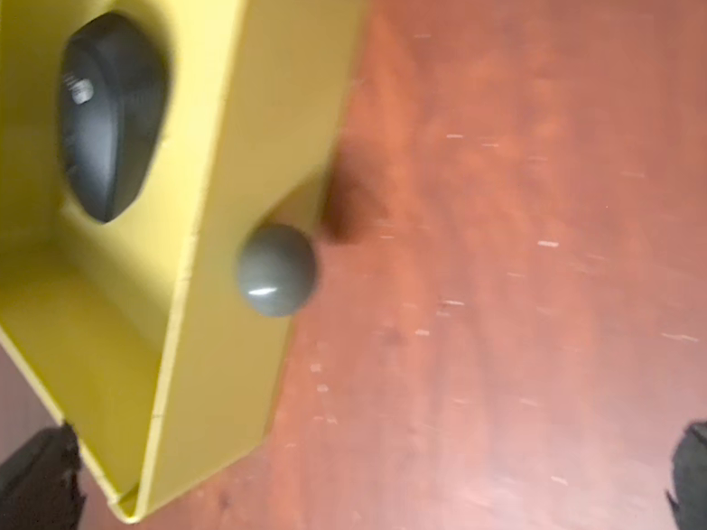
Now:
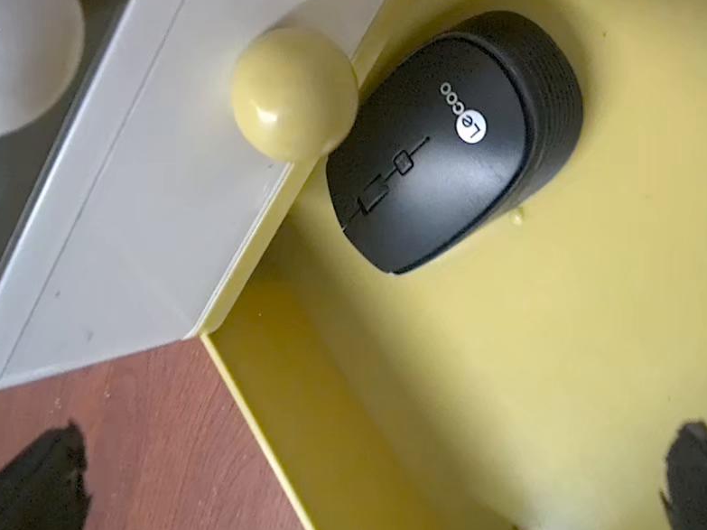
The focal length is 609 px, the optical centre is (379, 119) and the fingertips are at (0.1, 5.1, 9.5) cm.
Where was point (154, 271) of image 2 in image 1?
out of view
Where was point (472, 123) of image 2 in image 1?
[83, 88]
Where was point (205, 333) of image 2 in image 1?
out of view
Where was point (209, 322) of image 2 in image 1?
out of view
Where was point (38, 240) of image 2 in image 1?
out of view
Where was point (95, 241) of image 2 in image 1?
out of view
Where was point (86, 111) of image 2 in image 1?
out of view
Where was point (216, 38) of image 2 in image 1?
out of view
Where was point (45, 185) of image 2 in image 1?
out of view
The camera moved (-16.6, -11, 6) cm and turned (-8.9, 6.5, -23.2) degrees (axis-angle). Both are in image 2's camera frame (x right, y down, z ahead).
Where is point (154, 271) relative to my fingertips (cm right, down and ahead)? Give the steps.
Same point in image 1: out of view, so can't triangulate
Depth by eye ≈ 15.6 cm
Right of the camera ≈ -5.8 cm
Down from the camera ≈ 3.6 cm
Offset = (right, down, depth) - fingertips = (-5.8, 3.6, 15.6) - (0.1, 5.1, 9.5) = (-5.9, -1.5, 6.1) cm
Between the fingers? no
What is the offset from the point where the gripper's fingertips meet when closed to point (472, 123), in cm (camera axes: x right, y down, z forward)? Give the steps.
Same point in image 1: (83, 88)
Lens distortion: small
With the camera's turn undone = (83, 88) rotated by (8.9, -6.5, 23.2) degrees = (42, -153)
Parallax in x = 42 - 472 = -430 px
Pixels from centre = 42 - 379 = -337 px
Depth = (focal length × move right - pixels from centre × move ahead) / parallax = (609 × (-16.6) - (-337) × 6) / (-430) = (-10109.4 - (-2022)) / (-430) = -8087.4 / (-430) = 18.8 cm
Right of the camera = (x - centre x) × depth / focal length = (472 - 379) × 18.8 / 609 = 2.9 cm
Down from the camera = (y - centre y) × depth / focal length = (123 - 119) × 18.8 / 609 = 0.1 cm
Offset = (right, down, depth) - fingertips = (2.9, 0.1, 18.8) - (0.1, 5.1, 9.5) = (2.8, -5.0, 9.3) cm
Between the fingers? no
